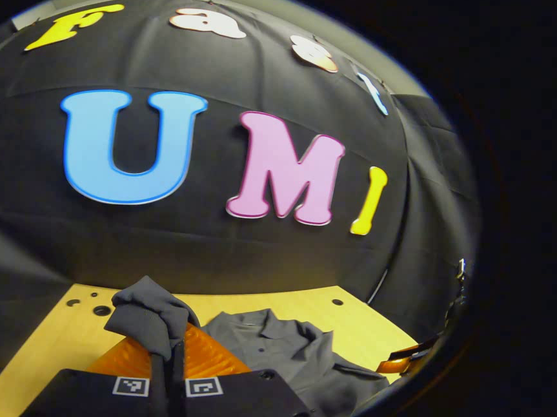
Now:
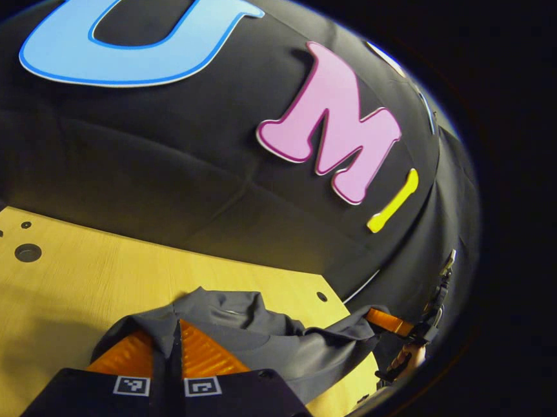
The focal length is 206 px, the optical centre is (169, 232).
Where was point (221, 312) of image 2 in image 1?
[241, 325]
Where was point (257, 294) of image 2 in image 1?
[269, 310]
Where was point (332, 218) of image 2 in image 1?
[313, 240]
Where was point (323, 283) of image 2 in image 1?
[339, 291]
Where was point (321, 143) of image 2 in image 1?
[273, 196]
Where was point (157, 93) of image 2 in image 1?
[162, 203]
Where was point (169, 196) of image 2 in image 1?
[188, 260]
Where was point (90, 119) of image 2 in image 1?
[128, 224]
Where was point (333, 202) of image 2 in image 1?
[305, 230]
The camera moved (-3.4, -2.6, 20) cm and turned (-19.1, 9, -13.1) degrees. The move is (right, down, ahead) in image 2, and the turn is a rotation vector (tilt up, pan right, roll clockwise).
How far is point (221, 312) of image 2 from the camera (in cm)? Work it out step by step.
Match in image 1: (241, 325)
Lens distortion: too large to triangulate
Depth by eye: about 35.0 cm
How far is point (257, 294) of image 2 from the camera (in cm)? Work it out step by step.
Match in image 1: (269, 310)
Lens distortion: too large to triangulate
Depth by eye: about 41.5 cm
